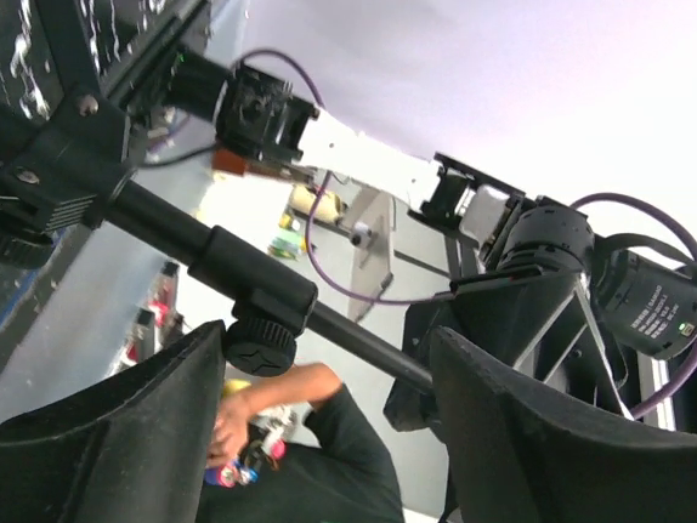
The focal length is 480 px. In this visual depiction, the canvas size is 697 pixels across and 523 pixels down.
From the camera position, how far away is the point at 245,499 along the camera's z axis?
3.117 ft

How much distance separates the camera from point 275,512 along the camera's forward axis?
960 millimetres

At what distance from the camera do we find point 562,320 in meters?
0.219

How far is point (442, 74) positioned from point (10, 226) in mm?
698

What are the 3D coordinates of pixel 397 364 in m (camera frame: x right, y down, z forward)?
(0.018, 0.038, 0.176)

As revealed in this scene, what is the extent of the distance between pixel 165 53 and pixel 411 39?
1.249 ft

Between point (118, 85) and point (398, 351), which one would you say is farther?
point (118, 85)

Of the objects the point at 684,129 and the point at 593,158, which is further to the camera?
the point at 593,158

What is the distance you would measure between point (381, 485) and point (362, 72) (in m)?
0.904

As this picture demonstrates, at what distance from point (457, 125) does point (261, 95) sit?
1.392 ft

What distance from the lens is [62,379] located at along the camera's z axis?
1.782 ft

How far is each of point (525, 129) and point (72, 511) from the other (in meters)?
0.810

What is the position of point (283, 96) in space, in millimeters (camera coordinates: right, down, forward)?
(-65, -164, 474)

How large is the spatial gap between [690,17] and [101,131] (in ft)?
2.352

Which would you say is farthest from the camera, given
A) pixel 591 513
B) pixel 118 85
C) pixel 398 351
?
pixel 118 85

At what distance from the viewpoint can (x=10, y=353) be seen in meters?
0.383

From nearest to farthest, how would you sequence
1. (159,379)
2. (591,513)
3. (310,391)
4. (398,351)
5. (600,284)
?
(591,513) → (159,379) → (398,351) → (600,284) → (310,391)

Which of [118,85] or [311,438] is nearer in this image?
[118,85]

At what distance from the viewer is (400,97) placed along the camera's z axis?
0.783m

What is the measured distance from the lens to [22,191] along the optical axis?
129mm

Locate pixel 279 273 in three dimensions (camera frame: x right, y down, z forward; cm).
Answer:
(-2.2, 0.4, 15.4)

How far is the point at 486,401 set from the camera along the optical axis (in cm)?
9.8

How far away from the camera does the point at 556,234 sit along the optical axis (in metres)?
0.308
